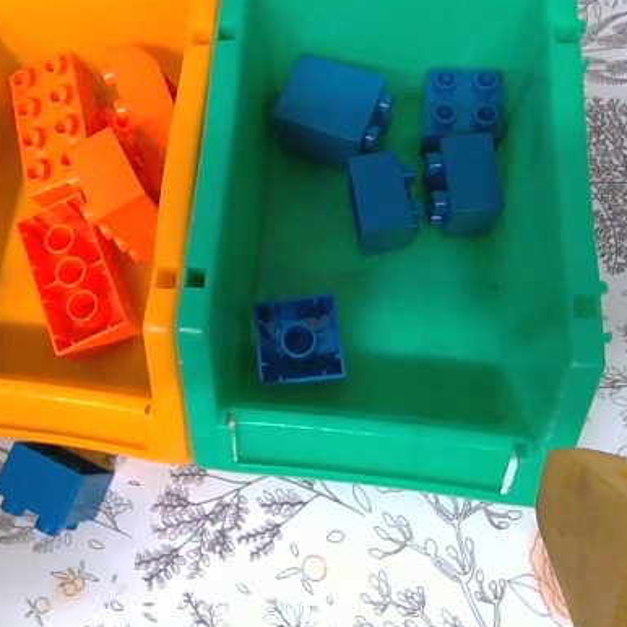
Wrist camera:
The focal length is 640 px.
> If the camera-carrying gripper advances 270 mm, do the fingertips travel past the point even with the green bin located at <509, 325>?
Yes.
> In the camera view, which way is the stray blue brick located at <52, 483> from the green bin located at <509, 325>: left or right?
Left.
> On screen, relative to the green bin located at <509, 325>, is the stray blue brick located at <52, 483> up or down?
Down.
